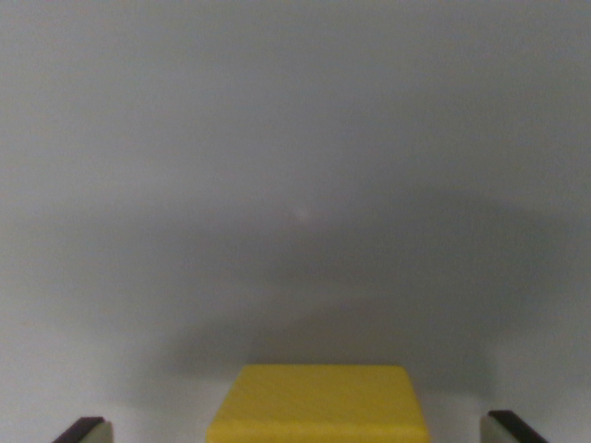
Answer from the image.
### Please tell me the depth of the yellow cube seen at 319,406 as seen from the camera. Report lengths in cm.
Around 13.7 centimetres.

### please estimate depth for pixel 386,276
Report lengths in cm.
Estimated at 16.0 centimetres.

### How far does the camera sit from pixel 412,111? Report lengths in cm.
Close to 15.8 centimetres.

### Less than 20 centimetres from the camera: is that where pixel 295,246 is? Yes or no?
Yes.

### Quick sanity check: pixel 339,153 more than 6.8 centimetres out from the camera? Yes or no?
Yes.

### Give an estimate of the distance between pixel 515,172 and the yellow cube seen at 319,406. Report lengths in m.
Just about 0.083 metres.

